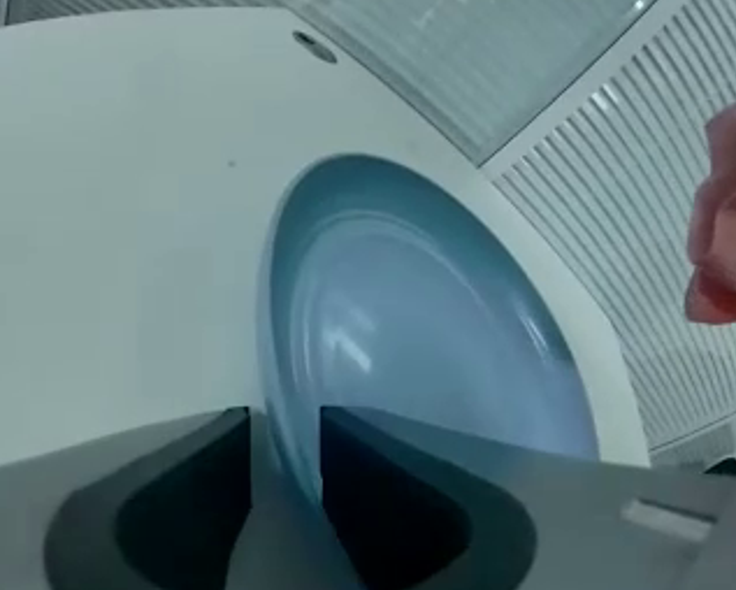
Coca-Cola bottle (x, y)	not in view
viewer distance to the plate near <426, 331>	189 millimetres
